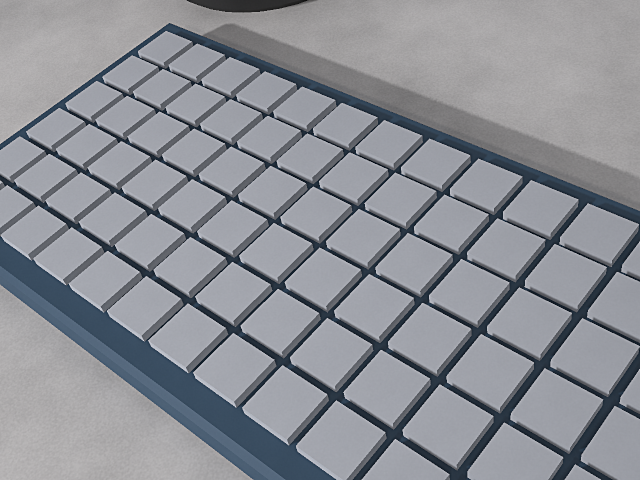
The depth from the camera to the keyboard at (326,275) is 25 cm.
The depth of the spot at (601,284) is 23 cm.
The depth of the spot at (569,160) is 29 cm.
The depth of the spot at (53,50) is 38 cm.
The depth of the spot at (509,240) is 24 cm.
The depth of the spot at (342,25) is 36 cm.
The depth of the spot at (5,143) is 32 cm.
